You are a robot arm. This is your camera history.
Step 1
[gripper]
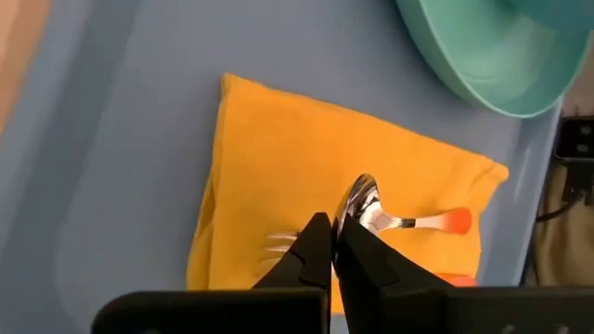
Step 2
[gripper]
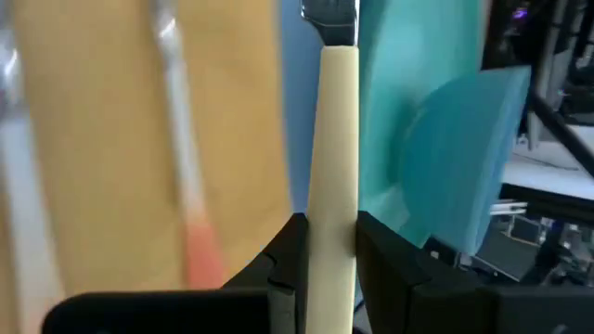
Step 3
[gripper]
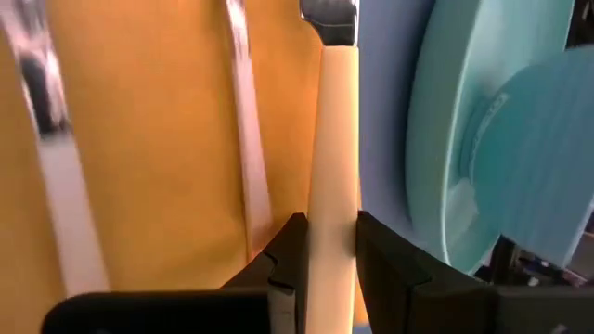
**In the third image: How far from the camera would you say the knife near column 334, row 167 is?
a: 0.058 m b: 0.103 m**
b

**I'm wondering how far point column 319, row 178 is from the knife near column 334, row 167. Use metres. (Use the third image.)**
0.006 m

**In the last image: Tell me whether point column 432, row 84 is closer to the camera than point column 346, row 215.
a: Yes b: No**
b

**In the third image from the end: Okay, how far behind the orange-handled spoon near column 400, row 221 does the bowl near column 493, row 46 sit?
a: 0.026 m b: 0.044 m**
b

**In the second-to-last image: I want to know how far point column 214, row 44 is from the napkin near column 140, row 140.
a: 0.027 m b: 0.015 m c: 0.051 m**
c

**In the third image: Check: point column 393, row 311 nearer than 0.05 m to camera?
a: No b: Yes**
a

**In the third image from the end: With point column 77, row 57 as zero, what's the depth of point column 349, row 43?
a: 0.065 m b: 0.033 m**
a

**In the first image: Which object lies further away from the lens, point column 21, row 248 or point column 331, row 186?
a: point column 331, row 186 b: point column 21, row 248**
a

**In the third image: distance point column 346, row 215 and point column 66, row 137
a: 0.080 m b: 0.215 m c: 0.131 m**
a

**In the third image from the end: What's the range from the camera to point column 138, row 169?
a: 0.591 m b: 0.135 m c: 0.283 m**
b

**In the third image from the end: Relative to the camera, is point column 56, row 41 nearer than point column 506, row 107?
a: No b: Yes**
b

